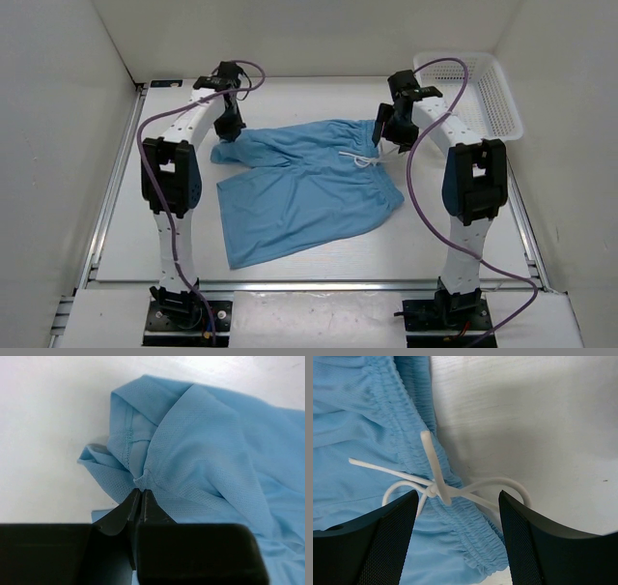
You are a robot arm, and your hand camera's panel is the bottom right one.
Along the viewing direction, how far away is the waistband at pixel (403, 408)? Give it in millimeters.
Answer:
164 mm or so.
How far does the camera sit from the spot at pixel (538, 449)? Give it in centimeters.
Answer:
I'd estimate 18.9 cm.
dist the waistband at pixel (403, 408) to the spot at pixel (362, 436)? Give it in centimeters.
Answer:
Roughly 6.2 cm.
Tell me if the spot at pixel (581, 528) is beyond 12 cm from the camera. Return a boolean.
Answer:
true
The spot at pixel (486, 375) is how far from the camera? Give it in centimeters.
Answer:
Roughly 16.0 cm.
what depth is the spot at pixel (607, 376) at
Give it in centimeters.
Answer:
Roughly 15.1 cm.
